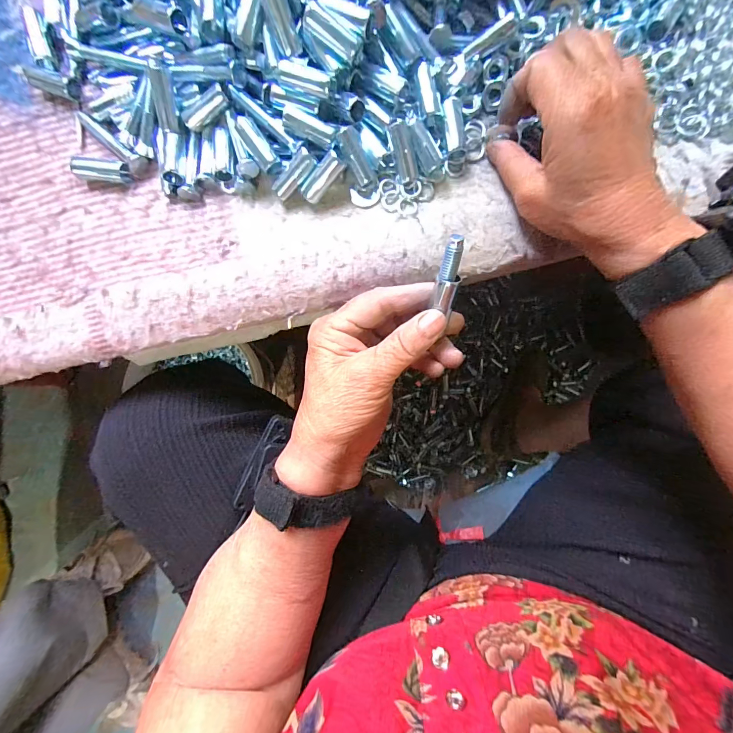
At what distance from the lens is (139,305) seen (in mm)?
227

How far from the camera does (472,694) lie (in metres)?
0.213

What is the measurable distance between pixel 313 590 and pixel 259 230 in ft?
0.803

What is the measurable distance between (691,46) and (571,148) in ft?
0.470

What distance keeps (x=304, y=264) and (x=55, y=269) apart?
0.167 m

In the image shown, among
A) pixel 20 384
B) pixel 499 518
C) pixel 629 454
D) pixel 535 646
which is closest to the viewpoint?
pixel 535 646

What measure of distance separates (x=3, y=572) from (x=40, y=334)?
2.604 ft

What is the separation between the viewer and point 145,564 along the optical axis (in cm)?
71.3

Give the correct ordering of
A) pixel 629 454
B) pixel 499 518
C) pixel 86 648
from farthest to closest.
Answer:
1. pixel 86 648
2. pixel 499 518
3. pixel 629 454

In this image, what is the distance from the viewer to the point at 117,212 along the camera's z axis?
0.236 meters

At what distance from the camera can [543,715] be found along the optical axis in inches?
7.40

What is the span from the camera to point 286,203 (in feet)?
0.784

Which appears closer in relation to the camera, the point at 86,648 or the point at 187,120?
the point at 187,120

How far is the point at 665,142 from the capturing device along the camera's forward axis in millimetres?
236

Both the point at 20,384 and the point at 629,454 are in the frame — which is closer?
the point at 629,454

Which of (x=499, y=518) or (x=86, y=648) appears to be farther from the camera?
(x=86, y=648)

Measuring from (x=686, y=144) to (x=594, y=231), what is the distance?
12.1 centimetres

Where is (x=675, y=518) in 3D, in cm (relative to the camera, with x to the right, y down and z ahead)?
(27.8, 13.7, 31.6)

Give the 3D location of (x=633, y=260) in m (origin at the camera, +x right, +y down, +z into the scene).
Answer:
(0.146, -0.058, 0.192)

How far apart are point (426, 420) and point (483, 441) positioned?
0.120m

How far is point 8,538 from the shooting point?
706 millimetres

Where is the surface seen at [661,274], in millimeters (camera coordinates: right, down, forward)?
(156, -49, 185)

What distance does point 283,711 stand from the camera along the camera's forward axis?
0.768 feet
